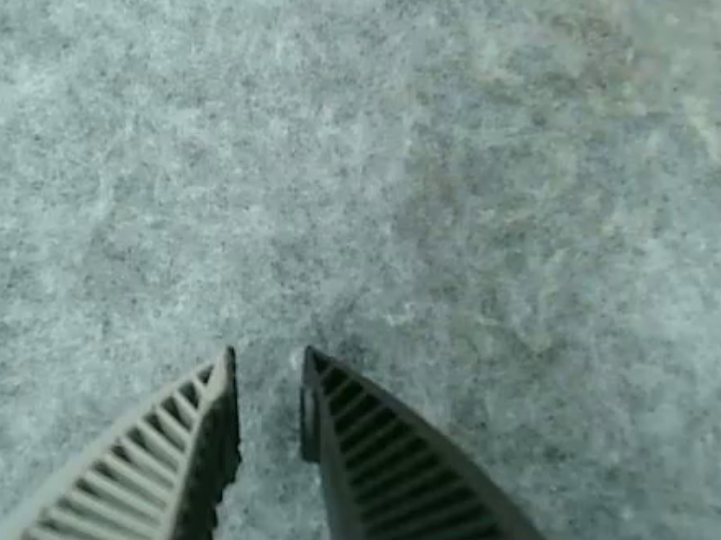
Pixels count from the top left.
Guess how far the spot at pixel column 430, row 123 is from the lens. (Unit: inches)
Answer: 6.1 inches.
Guess how far the spot at pixel column 257, row 115 is from the lens. (Unit: inches)
Answer: 6.0 inches.
Guess how far the spot at pixel column 102, row 18 is from the lens. (Unit: inches)
Answer: 6.1 inches.
Guess how far the spot at pixel column 385, row 46 is from the lens. (Unit: inches)
Answer: 6.2 inches.
Guess how far the spot at pixel column 528, row 31 is from the lens. (Unit: inches)
Answer: 6.3 inches.
Guess how far the spot at pixel column 713, row 74 is from the lens. (Unit: inches)
Answer: 6.4 inches.
Range to the spot at pixel column 453, row 292? (Unit: inches)
Answer: 5.8 inches.
